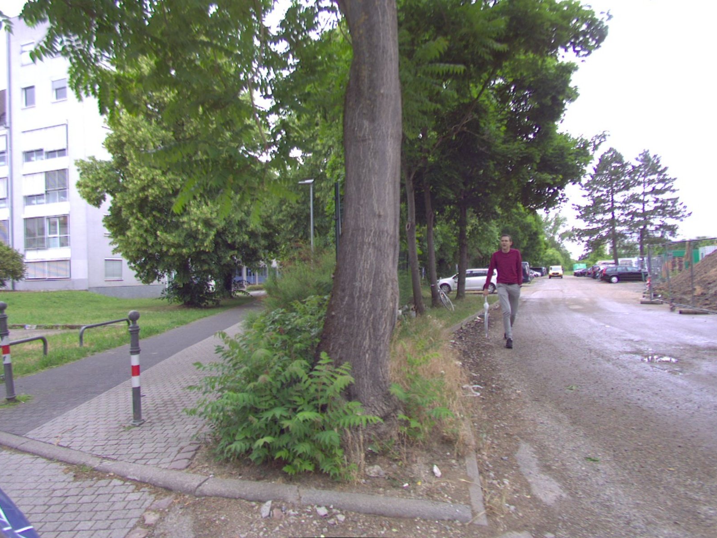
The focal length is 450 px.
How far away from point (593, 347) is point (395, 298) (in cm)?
589

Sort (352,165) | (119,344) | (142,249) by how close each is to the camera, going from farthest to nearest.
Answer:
(142,249)
(119,344)
(352,165)

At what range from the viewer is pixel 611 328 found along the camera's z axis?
1005 cm

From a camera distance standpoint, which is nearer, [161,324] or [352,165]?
[352,165]

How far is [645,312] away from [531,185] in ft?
20.8

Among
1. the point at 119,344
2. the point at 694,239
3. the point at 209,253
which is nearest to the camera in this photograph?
the point at 119,344

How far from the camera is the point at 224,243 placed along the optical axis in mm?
18365

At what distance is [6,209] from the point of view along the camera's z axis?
31.8 meters

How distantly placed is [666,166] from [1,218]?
70.3 meters

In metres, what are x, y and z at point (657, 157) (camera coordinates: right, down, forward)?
(38.24, -13.88, 58.76)

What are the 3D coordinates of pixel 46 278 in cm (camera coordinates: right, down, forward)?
(-2196, 66, 3063)

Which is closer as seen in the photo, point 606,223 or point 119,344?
point 119,344

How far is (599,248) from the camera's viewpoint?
61.9 metres

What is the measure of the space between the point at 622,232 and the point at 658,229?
12.8 feet

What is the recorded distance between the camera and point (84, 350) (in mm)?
7892

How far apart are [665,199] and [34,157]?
67252 millimetres

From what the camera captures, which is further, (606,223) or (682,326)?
(606,223)

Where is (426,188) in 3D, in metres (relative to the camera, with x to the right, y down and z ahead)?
(2.06, -2.39, 13.63)

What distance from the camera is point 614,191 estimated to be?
197ft

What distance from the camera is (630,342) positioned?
837cm

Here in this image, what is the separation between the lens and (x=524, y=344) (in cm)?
821

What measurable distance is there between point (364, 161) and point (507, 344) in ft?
19.0

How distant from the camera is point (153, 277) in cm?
1831
